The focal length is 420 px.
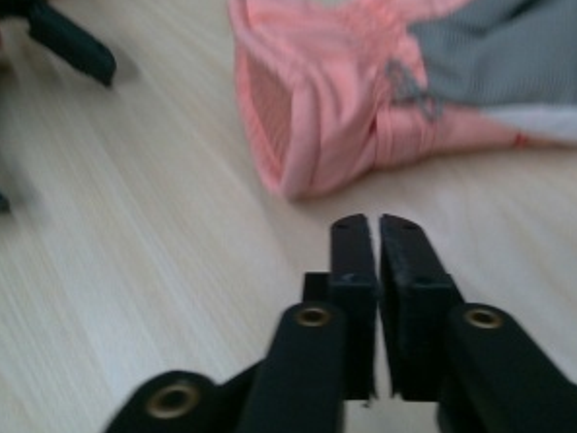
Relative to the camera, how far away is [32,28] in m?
0.211

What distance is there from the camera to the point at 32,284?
0.587 feet

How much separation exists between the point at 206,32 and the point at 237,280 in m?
0.153

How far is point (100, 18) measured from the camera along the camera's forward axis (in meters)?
0.268

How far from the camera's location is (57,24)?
0.683 ft

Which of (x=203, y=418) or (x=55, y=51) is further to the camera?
(x=55, y=51)

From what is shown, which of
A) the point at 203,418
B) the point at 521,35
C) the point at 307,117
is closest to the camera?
the point at 203,418

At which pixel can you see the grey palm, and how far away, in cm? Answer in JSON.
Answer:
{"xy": [463, 80], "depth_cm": 14.8}

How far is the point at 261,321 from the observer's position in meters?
0.153

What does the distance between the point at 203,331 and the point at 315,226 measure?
0.057 metres

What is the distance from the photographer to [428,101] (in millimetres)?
147

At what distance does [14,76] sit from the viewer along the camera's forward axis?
25.2 cm

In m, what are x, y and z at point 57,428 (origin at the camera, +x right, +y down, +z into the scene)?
(-0.076, 0.071, 0.148)

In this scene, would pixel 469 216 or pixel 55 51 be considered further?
pixel 55 51

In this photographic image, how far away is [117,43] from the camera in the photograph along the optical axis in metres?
0.252

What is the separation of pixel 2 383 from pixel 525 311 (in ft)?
0.608

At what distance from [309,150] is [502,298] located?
0.276ft

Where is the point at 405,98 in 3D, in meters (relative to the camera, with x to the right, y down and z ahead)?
(0.041, -0.042, 0.145)
